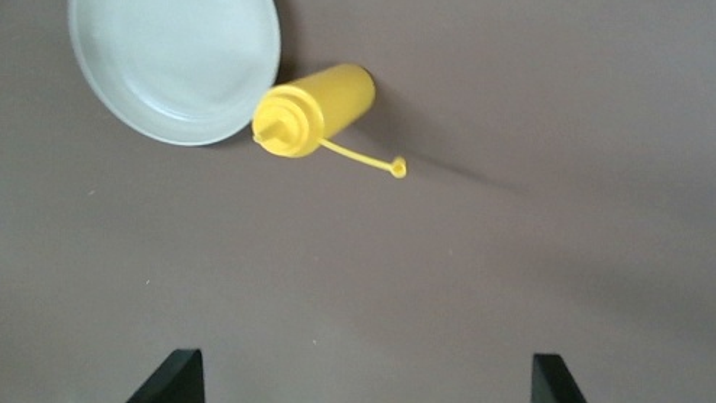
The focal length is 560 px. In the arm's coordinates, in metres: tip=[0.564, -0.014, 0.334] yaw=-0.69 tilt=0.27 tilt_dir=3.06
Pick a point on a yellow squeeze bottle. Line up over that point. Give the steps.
Yellow squeeze bottle: at (300, 112)
Where the gripper would land: (479, 128)
Offset right in the image ~ -0.101 m
Offset up in the image ~ 0.036 m
Image right, in the arm's axes = (cos(yaw), sin(yaw)) = (cos(-0.69), sin(-0.69)) = (0.771, -0.637)
Image up, in the arm's axes = (-sin(yaw), cos(yaw)) = (0.637, 0.771)
Move = offset right * image right + offset up * image up = -0.101 * (0.771, -0.637) + 0.036 * (0.637, 0.771) = (-0.055, 0.092) m
Goal = tip + move = (0.564, -0.014) + (-0.055, 0.092) = (0.509, 0.078) m
Length of the move = sqrt((-0.055)**2 + 0.092**2) = 0.107 m
Lined up before moving (within 0.02 m)? 0.107 >= 0.02, so no
